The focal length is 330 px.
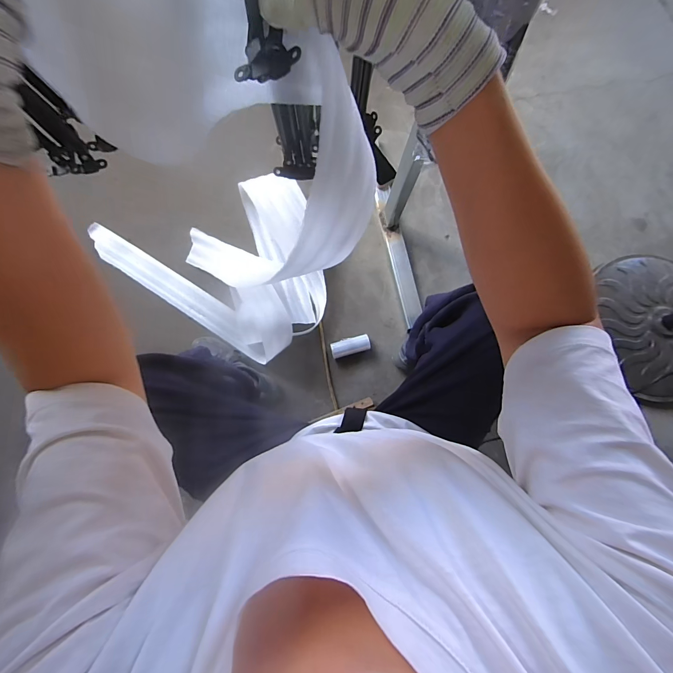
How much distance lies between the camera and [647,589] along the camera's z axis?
5.71 inches

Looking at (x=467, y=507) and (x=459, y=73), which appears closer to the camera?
(x=459, y=73)

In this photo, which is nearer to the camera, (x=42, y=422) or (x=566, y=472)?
(x=566, y=472)

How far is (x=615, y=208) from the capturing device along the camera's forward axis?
1.011 m

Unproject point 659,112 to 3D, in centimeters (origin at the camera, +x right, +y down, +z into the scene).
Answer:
(108.5, -75.0, 111.5)

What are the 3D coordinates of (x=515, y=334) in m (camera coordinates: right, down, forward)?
(0.140, -0.002, 0.260)

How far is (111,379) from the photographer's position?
0.897ft

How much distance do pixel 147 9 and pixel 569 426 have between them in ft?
0.981

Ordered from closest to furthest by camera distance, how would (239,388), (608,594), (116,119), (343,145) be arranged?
(608,594) < (116,119) < (343,145) < (239,388)

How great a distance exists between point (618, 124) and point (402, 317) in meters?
0.921

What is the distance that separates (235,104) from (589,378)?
0.985 feet

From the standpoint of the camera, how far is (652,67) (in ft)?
3.659

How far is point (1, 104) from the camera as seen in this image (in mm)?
160

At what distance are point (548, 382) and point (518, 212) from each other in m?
0.109

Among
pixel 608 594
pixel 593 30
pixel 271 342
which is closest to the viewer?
pixel 608 594

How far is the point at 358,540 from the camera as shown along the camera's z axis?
0.620 feet

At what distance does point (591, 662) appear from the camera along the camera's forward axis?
0.139m

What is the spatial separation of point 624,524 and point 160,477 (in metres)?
0.288

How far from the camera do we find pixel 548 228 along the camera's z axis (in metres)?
0.201

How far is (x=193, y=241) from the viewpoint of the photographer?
93.5cm

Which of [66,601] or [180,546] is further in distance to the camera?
[180,546]

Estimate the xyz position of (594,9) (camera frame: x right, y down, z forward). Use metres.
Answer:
(0.795, -1.005, 1.023)

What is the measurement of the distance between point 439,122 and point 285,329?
2.228 feet
